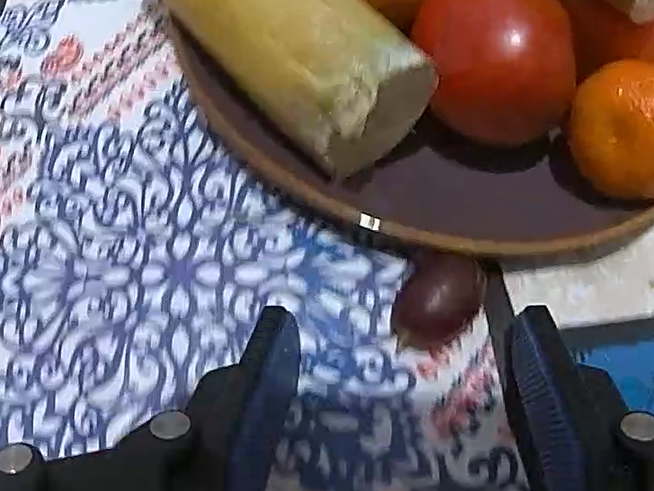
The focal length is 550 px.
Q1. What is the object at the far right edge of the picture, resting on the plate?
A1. It is a small orange citrus fruit, like a mandarin.

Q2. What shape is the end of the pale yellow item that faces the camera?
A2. It is roughly round and flat, as if cut straight across.

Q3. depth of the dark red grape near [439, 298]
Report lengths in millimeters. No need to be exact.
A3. 123 mm

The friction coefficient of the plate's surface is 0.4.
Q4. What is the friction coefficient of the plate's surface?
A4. It is 0.4.

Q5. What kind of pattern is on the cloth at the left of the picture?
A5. It has an ornate blue and white pattern of swirls and petal shapes.

